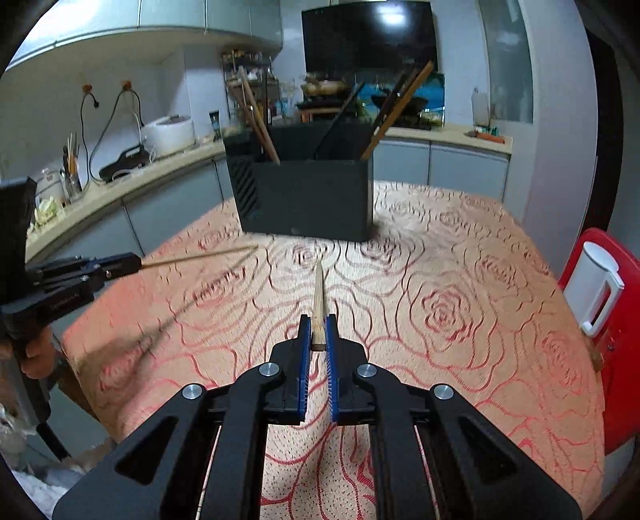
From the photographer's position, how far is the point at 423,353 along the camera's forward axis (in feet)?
0.611

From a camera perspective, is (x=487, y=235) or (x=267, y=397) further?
(x=487, y=235)

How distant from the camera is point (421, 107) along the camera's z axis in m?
1.024

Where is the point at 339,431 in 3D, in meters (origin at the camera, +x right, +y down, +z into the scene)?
(0.014, 0.116, 0.140)

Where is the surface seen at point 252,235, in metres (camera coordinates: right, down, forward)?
(-0.106, -0.045, 0.389)

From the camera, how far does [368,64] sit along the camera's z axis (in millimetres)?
1116

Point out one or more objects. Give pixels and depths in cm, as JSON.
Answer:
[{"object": "holder", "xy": [308, 200], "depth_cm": 32.7}]

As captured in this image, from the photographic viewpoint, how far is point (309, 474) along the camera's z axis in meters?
0.114

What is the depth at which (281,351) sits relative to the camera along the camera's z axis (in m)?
0.093

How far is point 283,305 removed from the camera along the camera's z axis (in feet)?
0.823

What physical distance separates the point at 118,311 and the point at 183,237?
20.1 centimetres

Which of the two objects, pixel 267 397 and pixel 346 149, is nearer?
pixel 267 397

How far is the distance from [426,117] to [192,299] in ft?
5.330

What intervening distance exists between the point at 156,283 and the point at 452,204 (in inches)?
21.60

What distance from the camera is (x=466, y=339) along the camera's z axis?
18.9 cm

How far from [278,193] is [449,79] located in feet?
5.028

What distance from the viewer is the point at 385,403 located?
6.3 cm
